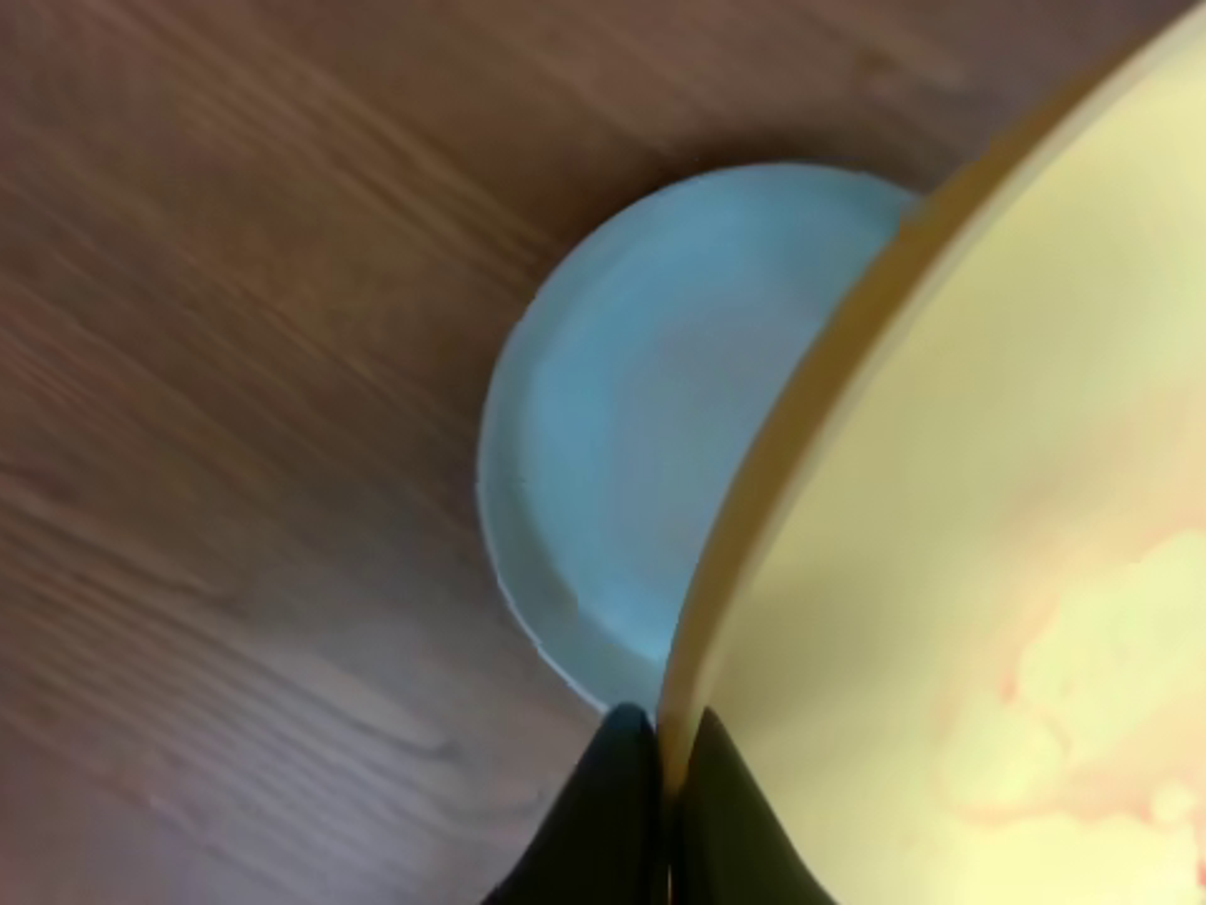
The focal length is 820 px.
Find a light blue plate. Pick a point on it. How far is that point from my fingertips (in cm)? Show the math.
Where the fingertips would meet: at (655, 745), depth ≈ 9.5 cm
Light blue plate: at (677, 315), depth ≈ 26.0 cm
Ahead = object depth - fingertip depth = 26.0 - 9.5 = 16.5 cm
Right of the fingertips ≈ 0.5 cm
Down from the fingertips ≈ -7.8 cm
Total distance = √(ahead² + right² + down²) = √(16.5² + 0.5² + (-7.8)²) = 18.3 cm
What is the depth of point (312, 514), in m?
0.271
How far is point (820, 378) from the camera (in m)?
0.078
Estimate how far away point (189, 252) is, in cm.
25.8
